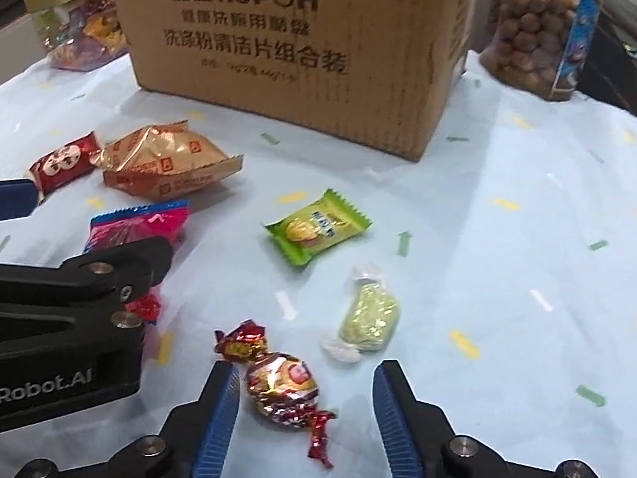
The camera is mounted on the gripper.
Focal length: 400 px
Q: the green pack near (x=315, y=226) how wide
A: Roughly 0.9 inches.
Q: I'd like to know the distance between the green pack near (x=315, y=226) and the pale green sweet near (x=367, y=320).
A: Roughly 1.9 inches.
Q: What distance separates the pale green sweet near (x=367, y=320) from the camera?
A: Roughly 5.9 inches.
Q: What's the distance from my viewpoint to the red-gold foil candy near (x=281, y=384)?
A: Roughly 5.1 inches.
